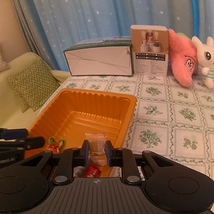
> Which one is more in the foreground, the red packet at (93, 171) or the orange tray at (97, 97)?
The red packet is closer to the camera.
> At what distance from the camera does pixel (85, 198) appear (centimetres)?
4 centimetres or so.
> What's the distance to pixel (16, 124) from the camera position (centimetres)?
Approximately 85 centimetres.
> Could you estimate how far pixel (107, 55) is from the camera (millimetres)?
Approximately 427 millimetres.
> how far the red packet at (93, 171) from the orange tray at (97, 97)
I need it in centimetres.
~17 centimetres
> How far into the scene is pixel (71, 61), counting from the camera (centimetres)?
Somewhere near 48 centimetres.
